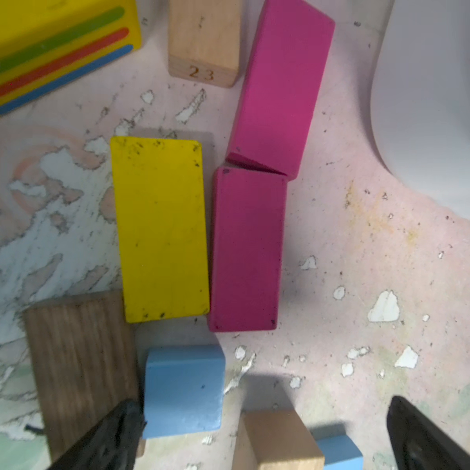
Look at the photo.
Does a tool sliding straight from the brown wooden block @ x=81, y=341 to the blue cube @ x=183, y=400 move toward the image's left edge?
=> no
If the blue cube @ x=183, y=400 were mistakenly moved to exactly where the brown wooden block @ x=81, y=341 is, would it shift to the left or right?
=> left
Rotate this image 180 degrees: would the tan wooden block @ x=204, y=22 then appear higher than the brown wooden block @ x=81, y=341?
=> no
